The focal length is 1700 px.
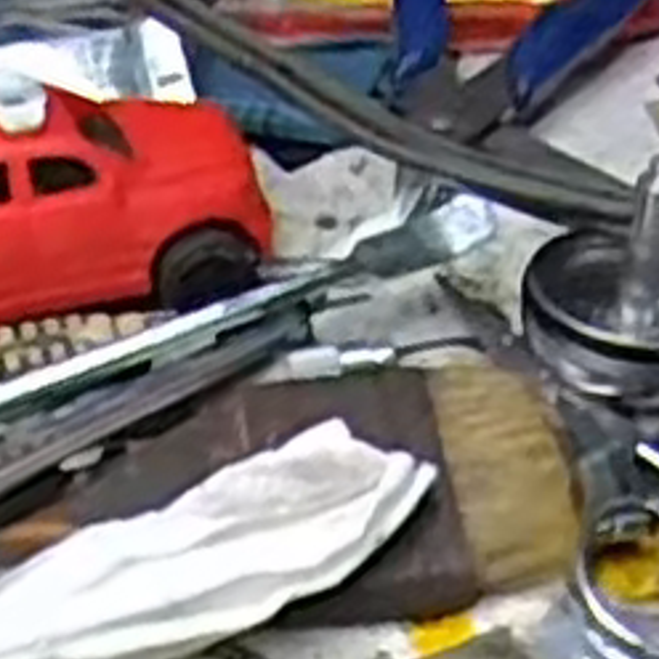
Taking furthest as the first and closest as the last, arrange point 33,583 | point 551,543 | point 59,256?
1. point 59,256
2. point 551,543
3. point 33,583

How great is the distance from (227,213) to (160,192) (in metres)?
0.013

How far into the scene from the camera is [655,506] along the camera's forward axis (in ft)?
0.893

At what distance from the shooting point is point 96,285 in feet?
1.018

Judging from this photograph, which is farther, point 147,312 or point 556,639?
point 147,312

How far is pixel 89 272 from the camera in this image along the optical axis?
309mm

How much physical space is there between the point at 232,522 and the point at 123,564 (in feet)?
0.066

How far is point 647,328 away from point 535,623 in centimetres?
6.9

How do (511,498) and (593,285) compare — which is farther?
(593,285)

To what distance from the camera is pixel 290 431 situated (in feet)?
0.926

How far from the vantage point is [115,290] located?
1.023ft

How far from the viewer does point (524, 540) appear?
0.889 feet

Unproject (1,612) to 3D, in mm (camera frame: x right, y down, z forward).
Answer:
(-45, 39, 238)

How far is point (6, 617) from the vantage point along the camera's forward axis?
238mm

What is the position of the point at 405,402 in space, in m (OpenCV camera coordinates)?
(0.013, 0.012, 0.288)

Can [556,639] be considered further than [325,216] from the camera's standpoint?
No

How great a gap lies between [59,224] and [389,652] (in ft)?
0.318

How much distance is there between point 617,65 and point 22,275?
14.9 centimetres

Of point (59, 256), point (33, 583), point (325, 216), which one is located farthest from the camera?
point (325, 216)

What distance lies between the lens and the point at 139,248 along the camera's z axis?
311 millimetres

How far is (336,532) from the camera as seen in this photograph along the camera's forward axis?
0.851 feet

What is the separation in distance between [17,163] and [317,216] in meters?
0.072

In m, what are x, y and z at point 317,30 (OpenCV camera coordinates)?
(-0.003, -0.068, 0.383)
